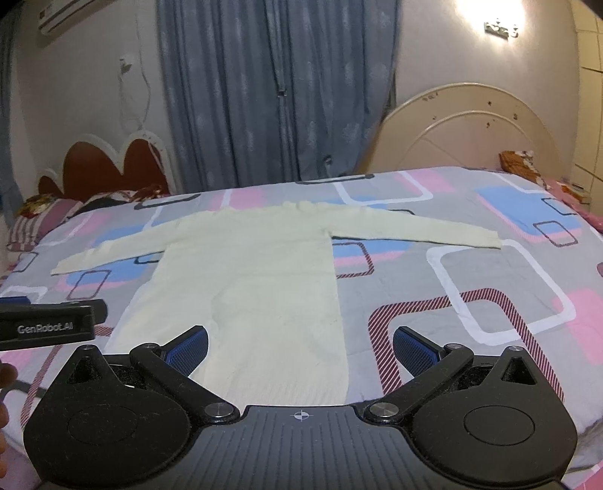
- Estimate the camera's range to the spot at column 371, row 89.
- About 4 feet from the camera.
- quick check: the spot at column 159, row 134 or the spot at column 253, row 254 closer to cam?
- The closer one is the spot at column 253, row 254.
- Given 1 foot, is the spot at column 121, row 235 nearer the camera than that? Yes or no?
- no
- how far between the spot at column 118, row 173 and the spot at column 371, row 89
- It comes to 6 feet.
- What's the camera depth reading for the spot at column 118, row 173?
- 5 feet, roughly.
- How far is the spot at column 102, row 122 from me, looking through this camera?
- It's roughly 5 feet from the lens.
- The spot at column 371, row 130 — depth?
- Around 5 feet.
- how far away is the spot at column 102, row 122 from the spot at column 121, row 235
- Somewhere around 5 feet.
